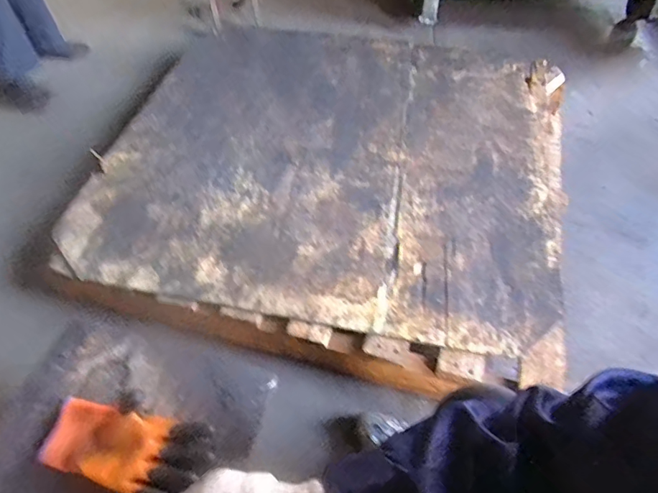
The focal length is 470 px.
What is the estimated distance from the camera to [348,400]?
93.4cm

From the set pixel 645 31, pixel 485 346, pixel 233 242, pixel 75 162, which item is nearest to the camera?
pixel 485 346

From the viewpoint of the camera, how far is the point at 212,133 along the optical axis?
4.193 ft

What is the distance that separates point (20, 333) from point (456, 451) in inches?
56.59

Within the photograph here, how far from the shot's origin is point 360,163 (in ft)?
3.986

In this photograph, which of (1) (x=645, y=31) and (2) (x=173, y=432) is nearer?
(2) (x=173, y=432)

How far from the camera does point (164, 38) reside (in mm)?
2174

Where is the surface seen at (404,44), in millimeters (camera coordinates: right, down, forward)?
(269, -720, 1678)

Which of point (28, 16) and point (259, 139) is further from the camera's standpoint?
point (28, 16)

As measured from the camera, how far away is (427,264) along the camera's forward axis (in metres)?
1.013

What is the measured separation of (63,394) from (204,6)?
1.777 metres

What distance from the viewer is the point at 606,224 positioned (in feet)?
4.156

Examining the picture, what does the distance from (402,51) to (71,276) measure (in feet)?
4.173

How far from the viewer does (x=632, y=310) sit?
3.575ft

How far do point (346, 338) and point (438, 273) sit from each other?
24.9 cm

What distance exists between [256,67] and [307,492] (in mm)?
1370

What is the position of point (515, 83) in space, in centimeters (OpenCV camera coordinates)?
(59.5, -52.1, 151.8)

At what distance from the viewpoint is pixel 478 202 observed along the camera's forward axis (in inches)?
44.74

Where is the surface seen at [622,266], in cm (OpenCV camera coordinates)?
(70.5, 4.7, 115.4)

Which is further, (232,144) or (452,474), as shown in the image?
(232,144)

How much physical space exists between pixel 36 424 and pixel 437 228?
2.732 ft

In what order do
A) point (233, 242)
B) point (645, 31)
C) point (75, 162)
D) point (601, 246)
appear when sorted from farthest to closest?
point (645, 31), point (75, 162), point (601, 246), point (233, 242)

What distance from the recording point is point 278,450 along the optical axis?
2.857ft
